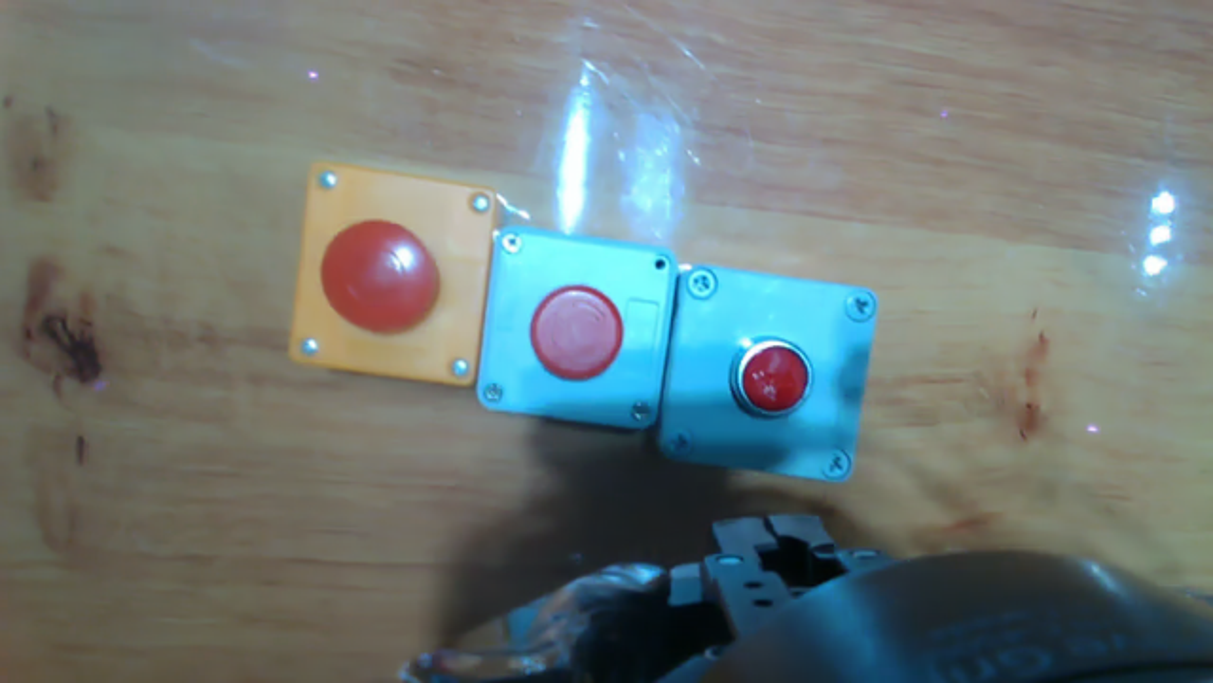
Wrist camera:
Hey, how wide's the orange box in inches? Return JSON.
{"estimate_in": 2.8}

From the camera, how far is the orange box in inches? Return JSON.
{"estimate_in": 13.1}

